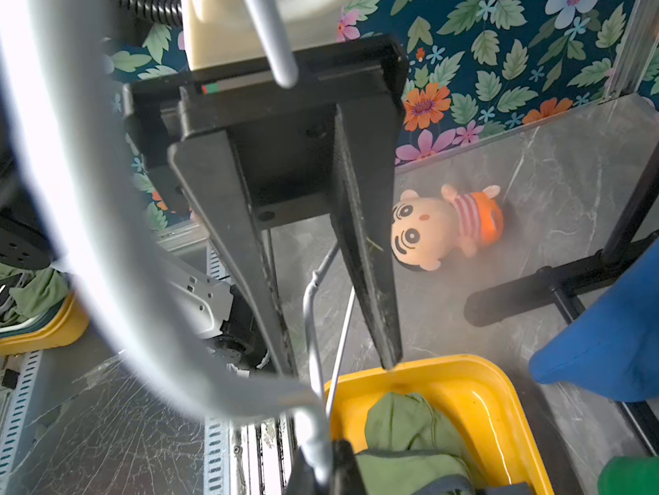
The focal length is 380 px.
The camera sees pixel (x=145, y=430) at a depth of 23.2 inches.
Comparing pixel (x=574, y=243) and pixel (x=564, y=71), the smaller distance from the camera belongs to pixel (x=574, y=243).
The distance from the camera to pixel (x=635, y=22) is 25.5 inches.
Measured from the camera, pixel (x=510, y=254) is 23.8 inches away.
The distance from pixel (x=49, y=358) to pixel (x=510, y=182) is 35.1 inches.
